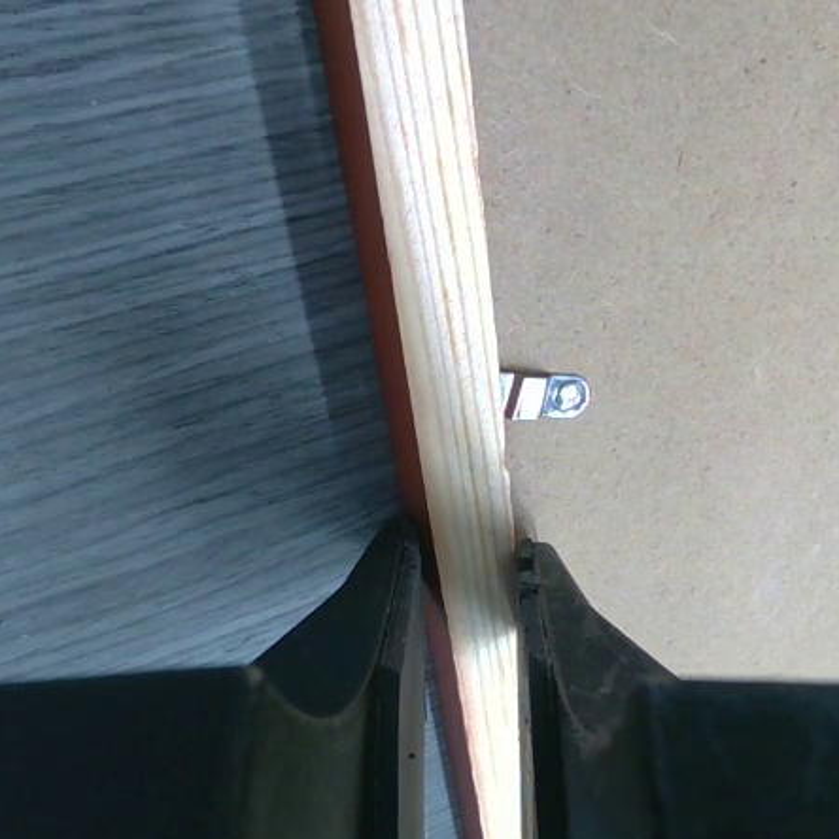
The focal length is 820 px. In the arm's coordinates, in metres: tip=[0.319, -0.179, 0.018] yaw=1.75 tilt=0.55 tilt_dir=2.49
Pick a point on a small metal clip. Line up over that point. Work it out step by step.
Small metal clip: pixel (547, 395)
Going straight down, the gripper lands at: (477, 555)
Error right in the image ≈ 0.014 m
Error up in the image ≈ 0.028 m
Image right, in the arm's axes = (cos(yaw), sin(yaw)) = (cos(1.75), sin(1.75)) = (-0.178, 0.984)
Image up, in the arm's axes = (-sin(yaw), cos(yaw)) = (-0.984, -0.178)
Move = error right * image right + error up * image up = 0.014 * (-0.178, 0.984) + 0.028 * (-0.984, -0.178) = (-0.030, 0.009) m
Goal = tip + move = (0.319, -0.179) + (-0.030, 0.009) = (0.289, -0.170) m
Distance to move = sqrt((-0.030)^2 + 0.009^2) = 0.031 m
Lined up before moving (within 0.02 m)? 0.031 >= 0.02, so no
